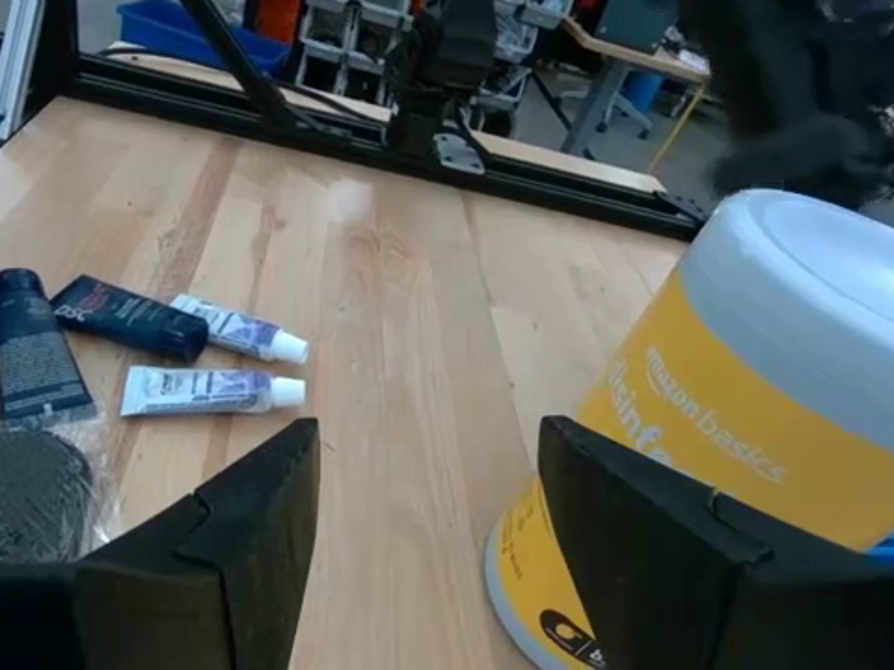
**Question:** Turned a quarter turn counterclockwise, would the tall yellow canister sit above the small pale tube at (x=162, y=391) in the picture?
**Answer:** yes

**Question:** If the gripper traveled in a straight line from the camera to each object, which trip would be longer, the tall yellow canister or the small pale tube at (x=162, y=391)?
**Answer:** the small pale tube

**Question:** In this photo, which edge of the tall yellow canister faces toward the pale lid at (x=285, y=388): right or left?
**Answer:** left

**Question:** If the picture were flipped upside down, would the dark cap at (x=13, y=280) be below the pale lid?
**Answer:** yes

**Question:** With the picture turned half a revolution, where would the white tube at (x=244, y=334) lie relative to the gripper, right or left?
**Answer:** right

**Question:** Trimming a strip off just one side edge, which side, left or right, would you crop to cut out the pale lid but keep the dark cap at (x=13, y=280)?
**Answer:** right

